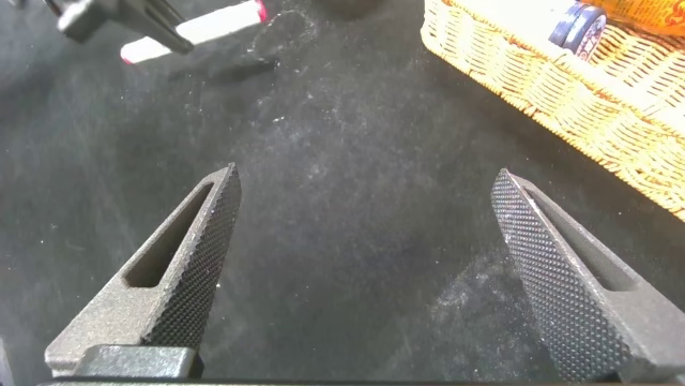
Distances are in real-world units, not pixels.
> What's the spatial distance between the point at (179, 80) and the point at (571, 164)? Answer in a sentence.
Measured in 3D, the distance from the point at (179, 80) to the point at (571, 164) is 37.6 cm.
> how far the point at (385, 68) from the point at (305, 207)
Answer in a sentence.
The direct distance between the point at (385, 68) and the point at (305, 207) works out to 14.6 cm.
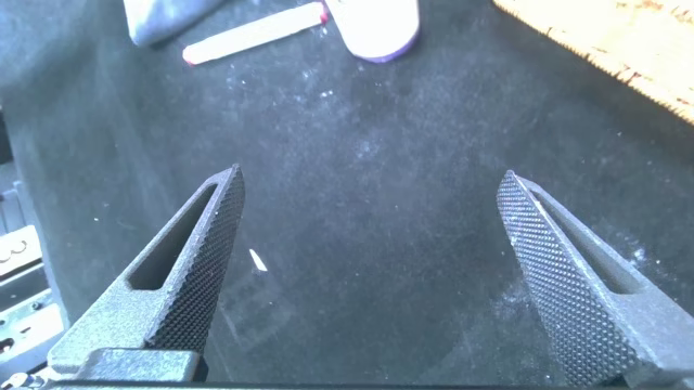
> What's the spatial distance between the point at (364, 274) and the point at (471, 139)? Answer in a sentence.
Measured in 3D, the distance from the point at (364, 274) to the point at (471, 139) is 12.0 cm.
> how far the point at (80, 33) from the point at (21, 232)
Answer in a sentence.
The direct distance between the point at (80, 33) and the point at (21, 232) works out to 26.2 cm.
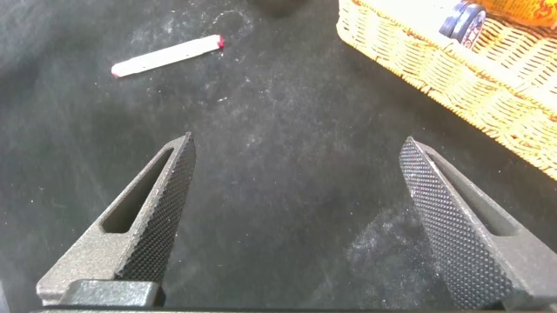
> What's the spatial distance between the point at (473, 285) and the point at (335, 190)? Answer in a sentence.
Measured in 3D, the distance from the point at (473, 285) to the point at (335, 190) is 17.5 cm.
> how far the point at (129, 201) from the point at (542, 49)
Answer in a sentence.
The direct distance between the point at (129, 201) and the point at (542, 49) works out to 35.2 cm.
